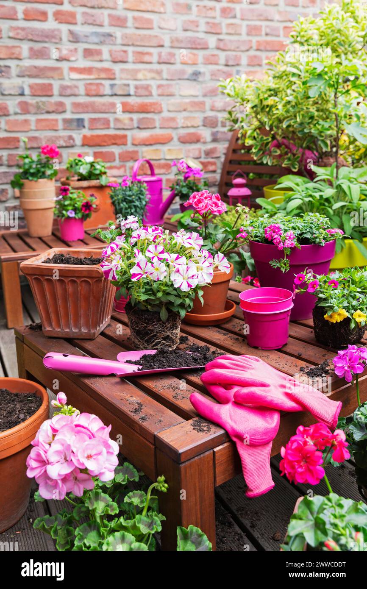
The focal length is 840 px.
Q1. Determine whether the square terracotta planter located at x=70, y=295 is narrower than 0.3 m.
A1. yes

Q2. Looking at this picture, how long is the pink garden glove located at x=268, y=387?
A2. approximately 0.24 m

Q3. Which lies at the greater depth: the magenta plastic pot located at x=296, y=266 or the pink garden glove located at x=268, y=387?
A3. the magenta plastic pot

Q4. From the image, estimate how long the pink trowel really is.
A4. approximately 0.30 m

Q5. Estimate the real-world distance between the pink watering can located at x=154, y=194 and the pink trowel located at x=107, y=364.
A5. approximately 1.41 m

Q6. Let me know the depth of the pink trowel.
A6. approximately 1.56 m

